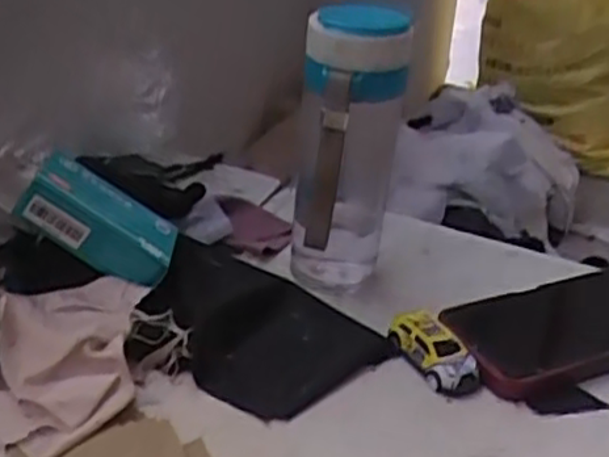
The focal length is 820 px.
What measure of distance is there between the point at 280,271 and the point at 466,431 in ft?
0.590

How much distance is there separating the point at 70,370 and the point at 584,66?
158.1cm

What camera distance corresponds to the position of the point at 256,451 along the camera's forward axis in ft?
1.413

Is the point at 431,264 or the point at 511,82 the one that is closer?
the point at 431,264

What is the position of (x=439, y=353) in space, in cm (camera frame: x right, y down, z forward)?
(7.9, 7.4, 48.6)

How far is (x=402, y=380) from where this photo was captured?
1.602 ft

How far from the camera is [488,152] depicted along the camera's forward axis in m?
1.367

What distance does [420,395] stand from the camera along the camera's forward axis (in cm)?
48.0

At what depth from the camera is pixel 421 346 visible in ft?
1.620

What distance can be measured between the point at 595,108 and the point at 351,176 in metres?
1.374

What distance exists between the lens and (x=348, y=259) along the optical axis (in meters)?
0.586

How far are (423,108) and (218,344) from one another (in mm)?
1170

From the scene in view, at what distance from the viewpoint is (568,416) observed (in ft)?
1.553

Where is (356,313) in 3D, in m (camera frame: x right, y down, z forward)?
(0.034, 0.056, 0.543)

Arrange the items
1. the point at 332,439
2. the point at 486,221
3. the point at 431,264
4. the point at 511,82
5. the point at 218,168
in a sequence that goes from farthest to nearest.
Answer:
the point at 511,82
the point at 486,221
the point at 218,168
the point at 431,264
the point at 332,439

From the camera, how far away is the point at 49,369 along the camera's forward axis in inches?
17.77

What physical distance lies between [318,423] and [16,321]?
18.4 cm

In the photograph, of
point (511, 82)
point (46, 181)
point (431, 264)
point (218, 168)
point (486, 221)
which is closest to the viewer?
point (46, 181)

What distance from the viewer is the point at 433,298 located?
24.38 inches

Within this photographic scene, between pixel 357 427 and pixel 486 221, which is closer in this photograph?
pixel 357 427

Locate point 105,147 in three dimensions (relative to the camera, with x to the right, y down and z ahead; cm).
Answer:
(-14.2, -5.8, 58.2)

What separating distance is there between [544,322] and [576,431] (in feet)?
0.322

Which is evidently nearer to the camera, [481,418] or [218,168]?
[481,418]
